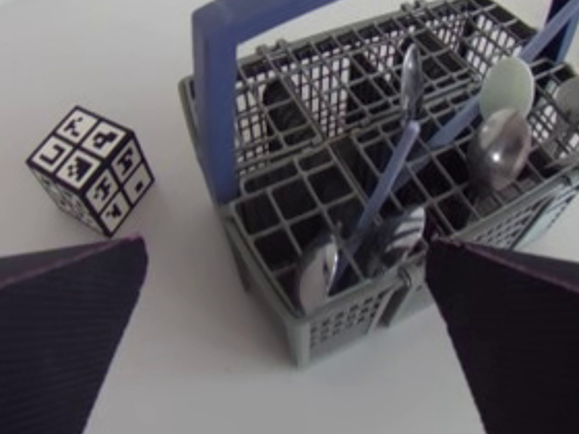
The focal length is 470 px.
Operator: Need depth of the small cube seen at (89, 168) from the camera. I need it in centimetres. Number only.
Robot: 29
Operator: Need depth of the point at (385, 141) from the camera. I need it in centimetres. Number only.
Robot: 21
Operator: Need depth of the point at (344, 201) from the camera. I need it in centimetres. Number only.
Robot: 20
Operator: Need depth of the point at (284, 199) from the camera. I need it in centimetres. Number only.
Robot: 20
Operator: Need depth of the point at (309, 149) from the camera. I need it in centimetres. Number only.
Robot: 21
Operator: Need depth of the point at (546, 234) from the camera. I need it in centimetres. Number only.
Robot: 32
